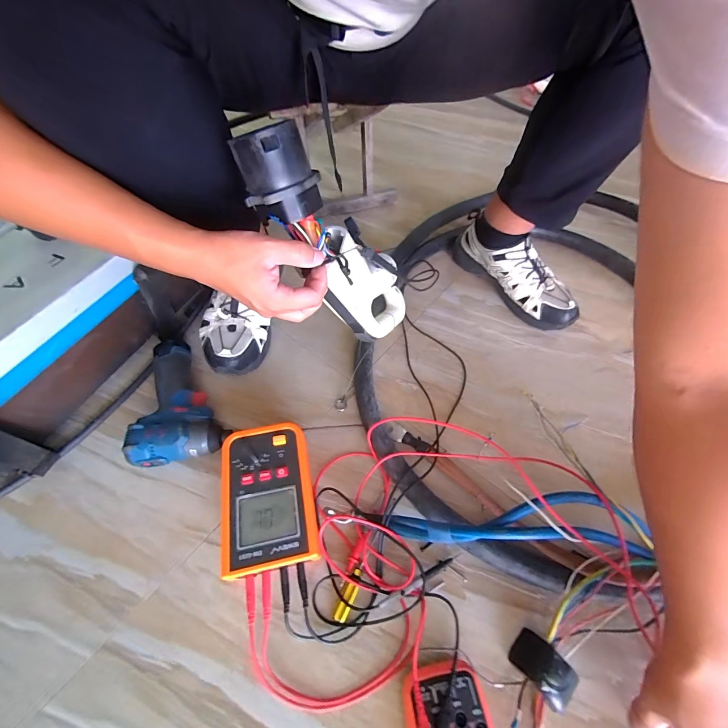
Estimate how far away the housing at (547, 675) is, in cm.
34.2
